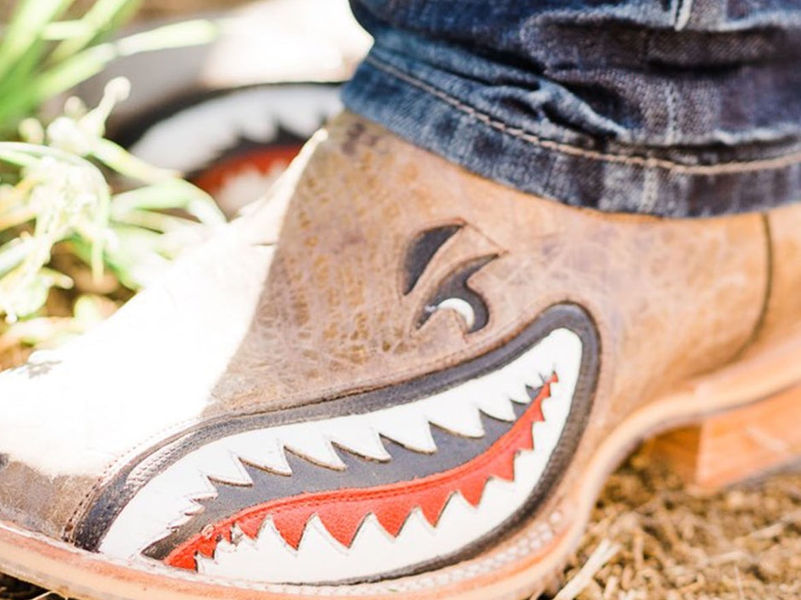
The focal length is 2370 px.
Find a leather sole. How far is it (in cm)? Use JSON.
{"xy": [506, 573], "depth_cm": 65.7}
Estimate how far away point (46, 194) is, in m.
0.712
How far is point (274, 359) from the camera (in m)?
0.647
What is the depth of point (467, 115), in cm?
66.6
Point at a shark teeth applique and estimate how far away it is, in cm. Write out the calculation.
Pixel: (370, 472)
Opposite edges: (109, 554), (589, 394)
Span in pixels = √((589 - 109)² + (554 - 394)²) = 506 px
Physical span ≈ 13.7 cm
Distance from the camera = focal length · physical span / span in pixels = 2370 · 13.7 / 506 = 64.2 cm
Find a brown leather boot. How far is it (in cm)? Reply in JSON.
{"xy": [394, 397], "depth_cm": 64.9}
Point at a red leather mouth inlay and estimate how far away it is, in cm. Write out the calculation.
Pixel: (373, 499)
Opposite edges: (166, 560), (531, 444)
Span in pixels = √((531 - 166)² + (560 - 444)²) = 383 px
Physical span ≈ 10.4 cm
Distance from the camera = focal length · physical span / span in pixels = 2370 · 10.4 / 383 = 64.4 cm
